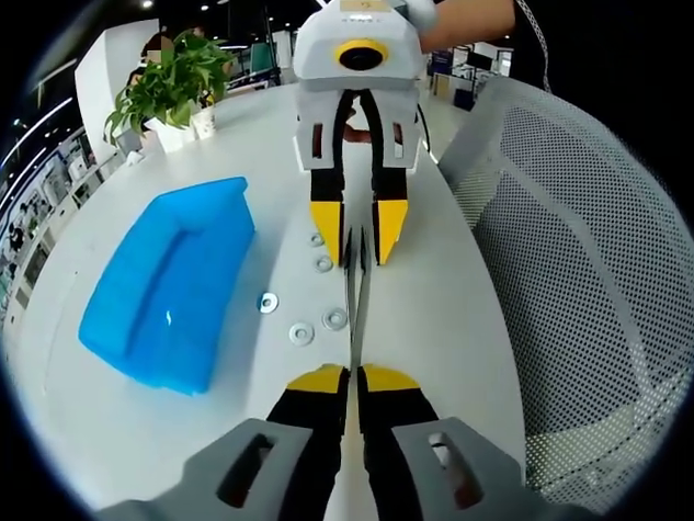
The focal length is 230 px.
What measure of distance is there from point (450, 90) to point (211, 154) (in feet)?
16.824

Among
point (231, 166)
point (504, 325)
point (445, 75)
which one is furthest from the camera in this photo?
point (445, 75)

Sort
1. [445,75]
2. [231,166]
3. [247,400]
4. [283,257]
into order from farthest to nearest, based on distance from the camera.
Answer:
1. [445,75]
2. [231,166]
3. [283,257]
4. [247,400]

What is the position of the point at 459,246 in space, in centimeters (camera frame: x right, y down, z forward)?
(9.6, -1.2, 18.1)

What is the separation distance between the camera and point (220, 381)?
0.115 m

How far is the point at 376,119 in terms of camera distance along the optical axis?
134mm

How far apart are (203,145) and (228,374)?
53.7 centimetres

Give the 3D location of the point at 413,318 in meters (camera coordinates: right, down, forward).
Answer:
(0.043, 0.037, 0.142)

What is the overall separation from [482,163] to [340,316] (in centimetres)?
24.4

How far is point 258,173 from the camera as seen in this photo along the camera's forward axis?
28.0 cm

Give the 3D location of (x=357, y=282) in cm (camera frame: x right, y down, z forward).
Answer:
(0.8, 1.5, 16.2)

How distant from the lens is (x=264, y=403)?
0.108 meters

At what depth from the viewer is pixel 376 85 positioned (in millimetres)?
116

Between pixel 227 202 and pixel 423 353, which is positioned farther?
pixel 227 202

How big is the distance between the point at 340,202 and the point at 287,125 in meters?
0.402

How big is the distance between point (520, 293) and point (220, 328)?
0.240m

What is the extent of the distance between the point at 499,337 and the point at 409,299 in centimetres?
7.1

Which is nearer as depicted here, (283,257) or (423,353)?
(423,353)

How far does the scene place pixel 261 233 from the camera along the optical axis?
0.201 meters

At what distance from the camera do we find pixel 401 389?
7.8cm

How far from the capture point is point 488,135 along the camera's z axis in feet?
0.700

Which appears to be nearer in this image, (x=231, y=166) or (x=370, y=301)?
(x=370, y=301)

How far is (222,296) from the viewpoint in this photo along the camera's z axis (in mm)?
144
